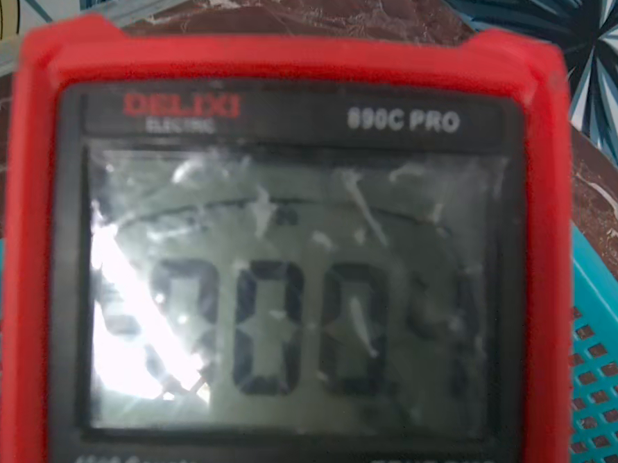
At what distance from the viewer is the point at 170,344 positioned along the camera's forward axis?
0.191ft

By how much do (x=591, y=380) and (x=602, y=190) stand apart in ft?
0.80

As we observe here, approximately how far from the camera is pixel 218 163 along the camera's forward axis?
62 millimetres

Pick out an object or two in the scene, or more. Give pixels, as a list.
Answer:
- red multimeter (283, 303)

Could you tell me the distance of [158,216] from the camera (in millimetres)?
60

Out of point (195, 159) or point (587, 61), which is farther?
point (587, 61)

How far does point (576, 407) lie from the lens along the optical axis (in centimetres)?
26.9

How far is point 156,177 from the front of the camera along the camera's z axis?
0.06 metres

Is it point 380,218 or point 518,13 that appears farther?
point 518,13

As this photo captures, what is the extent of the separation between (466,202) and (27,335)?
0.06m

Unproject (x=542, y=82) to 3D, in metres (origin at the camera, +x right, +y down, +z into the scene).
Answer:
(0.031, -0.018, 0.067)

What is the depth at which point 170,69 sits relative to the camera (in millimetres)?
63

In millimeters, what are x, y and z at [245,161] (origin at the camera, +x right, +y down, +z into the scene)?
(-8, -8, 62)

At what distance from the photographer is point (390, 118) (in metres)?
0.06

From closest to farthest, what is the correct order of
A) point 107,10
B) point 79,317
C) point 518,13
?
point 79,317 → point 107,10 → point 518,13

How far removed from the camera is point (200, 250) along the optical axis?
6.0 centimetres

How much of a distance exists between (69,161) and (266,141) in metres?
0.03
